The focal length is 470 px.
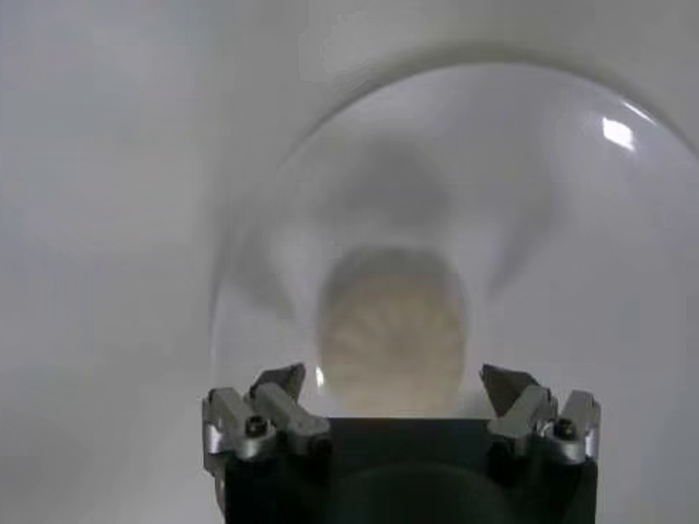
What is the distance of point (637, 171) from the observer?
0.252 metres

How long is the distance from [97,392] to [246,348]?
8.5 cm

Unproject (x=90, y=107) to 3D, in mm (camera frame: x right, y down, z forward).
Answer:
(-140, -83, 258)

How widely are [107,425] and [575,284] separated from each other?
278 millimetres

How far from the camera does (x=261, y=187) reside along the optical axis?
0.861 feet

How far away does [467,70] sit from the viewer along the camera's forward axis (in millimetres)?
246

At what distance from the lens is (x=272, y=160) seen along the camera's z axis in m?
0.263

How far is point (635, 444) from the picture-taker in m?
0.274

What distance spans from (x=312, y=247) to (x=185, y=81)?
114 millimetres

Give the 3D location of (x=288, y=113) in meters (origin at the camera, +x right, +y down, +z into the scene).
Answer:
(-0.034, -0.083, 0.262)

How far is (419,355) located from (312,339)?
0.061m

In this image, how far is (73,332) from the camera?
0.260m

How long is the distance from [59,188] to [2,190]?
29 millimetres

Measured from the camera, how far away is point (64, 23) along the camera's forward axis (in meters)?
0.256

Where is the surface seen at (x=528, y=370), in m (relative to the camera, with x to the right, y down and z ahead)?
(0.107, 0.065, 0.270)

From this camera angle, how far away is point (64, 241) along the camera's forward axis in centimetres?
25.9

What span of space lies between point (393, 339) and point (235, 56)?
7.09 inches

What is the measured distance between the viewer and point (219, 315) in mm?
256
